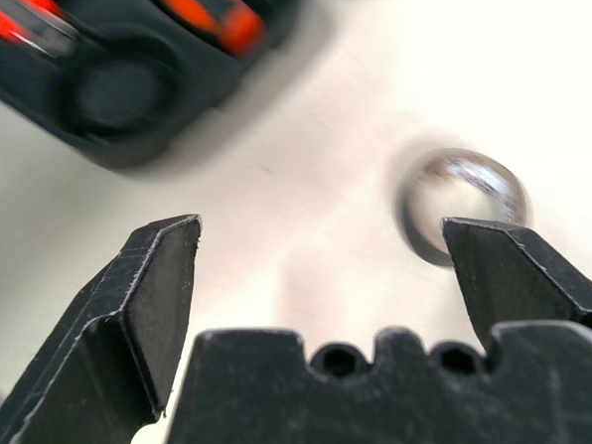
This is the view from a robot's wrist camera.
Between the spot at pixel (489, 199) and the spot at pixel (344, 60), the one that lies farther from the camera is the spot at pixel (344, 60).
Going straight from the spot at pixel (323, 303) to the spot at pixel (288, 44) covers 0.13 m.
The distance from the camera to the spot at pixel (456, 223) comes out to 0.10 m.
Of the spot at pixel (288, 44) and the spot at pixel (323, 303), the one sitting further away is the spot at pixel (288, 44).
Measured from the camera, the spot at pixel (403, 151) is 0.19 m away.
